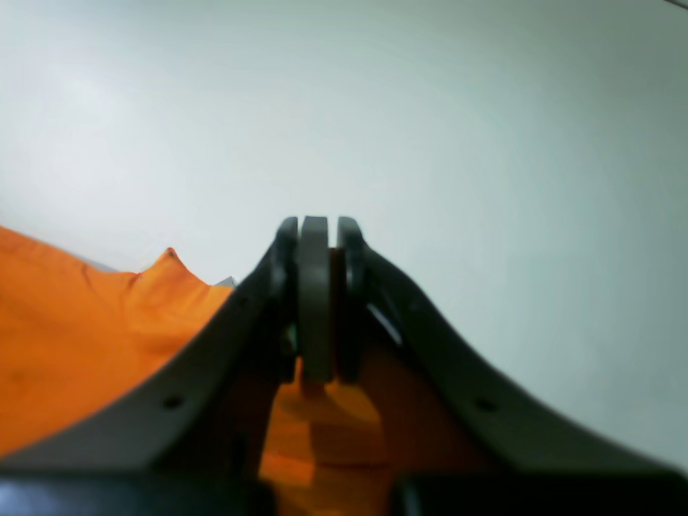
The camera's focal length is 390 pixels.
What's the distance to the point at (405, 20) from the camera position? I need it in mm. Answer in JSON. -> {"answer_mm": 336}
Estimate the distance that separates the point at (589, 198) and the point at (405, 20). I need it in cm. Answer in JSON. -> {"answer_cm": 20.7}
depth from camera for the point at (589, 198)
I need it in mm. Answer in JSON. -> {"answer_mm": 294}
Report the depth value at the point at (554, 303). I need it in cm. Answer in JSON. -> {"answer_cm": 27.2}
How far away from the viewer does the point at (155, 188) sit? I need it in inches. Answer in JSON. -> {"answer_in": 11.2}
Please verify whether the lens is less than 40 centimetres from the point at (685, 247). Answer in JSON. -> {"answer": true}
